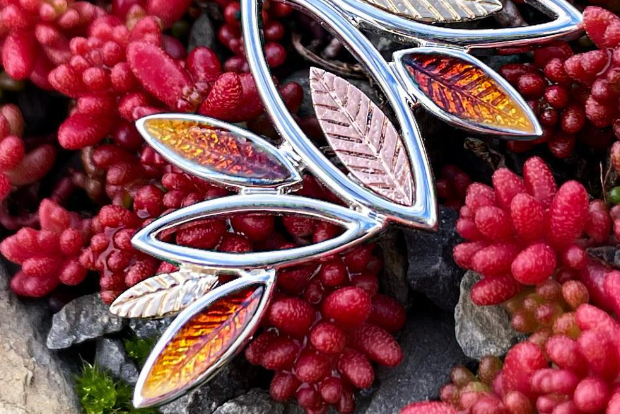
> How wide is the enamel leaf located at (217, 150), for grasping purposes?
0.4 centimeters
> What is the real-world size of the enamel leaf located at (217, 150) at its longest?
1.2 centimeters
